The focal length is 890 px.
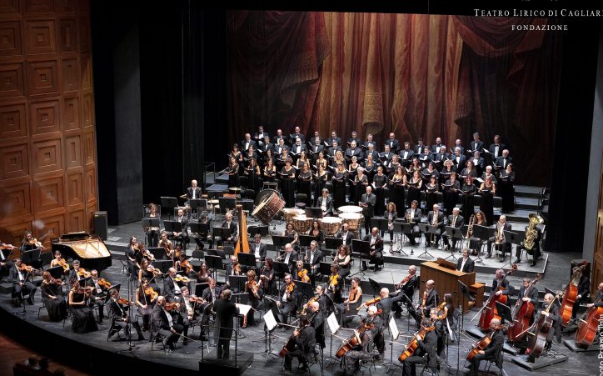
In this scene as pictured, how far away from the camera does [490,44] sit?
22.2 meters

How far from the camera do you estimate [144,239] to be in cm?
1949

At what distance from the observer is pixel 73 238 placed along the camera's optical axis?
1739 centimetres

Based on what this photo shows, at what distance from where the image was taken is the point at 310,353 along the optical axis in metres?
13.4

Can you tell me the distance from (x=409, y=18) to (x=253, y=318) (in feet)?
34.9

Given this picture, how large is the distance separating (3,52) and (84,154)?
298 cm

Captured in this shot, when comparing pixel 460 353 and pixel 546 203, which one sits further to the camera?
pixel 546 203

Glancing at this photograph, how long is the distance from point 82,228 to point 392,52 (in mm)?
9140

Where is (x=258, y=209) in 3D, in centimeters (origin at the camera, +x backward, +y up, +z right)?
(-1897, -46, -91)

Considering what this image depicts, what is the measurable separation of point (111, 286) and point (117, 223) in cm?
516

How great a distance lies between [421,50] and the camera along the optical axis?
22858 mm

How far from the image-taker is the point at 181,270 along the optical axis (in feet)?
51.4

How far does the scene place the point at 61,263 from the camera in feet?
52.9

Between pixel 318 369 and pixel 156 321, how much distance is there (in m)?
2.68

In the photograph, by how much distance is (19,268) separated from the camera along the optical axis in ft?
52.6

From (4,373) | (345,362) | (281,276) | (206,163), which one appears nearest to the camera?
(4,373)

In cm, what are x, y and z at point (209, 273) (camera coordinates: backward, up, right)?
(-1577, -152, -163)

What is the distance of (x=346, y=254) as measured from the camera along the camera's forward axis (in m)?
16.1

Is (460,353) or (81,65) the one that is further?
(81,65)

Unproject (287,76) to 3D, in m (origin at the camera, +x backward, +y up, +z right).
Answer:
(-23.99, 3.01, -0.37)

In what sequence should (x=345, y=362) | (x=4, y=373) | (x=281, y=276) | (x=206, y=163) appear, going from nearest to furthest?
1. (x=4, y=373)
2. (x=345, y=362)
3. (x=281, y=276)
4. (x=206, y=163)

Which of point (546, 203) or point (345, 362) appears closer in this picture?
point (345, 362)

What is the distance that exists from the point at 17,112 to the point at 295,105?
8262 mm
